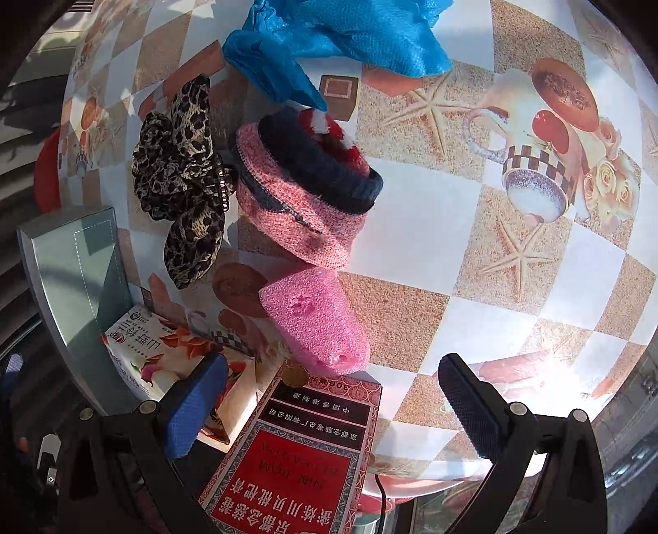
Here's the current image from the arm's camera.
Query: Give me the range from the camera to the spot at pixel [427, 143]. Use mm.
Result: Depth: 103 mm.
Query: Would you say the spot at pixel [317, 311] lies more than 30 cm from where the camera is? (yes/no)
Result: no
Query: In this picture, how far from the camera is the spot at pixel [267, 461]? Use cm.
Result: It's 11.2 cm away.
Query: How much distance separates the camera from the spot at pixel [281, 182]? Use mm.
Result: It's roughly 82 mm from the lens.
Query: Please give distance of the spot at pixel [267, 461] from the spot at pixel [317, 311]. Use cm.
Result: Around 9.2 cm, point to point.
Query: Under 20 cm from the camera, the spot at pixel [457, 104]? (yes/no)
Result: yes
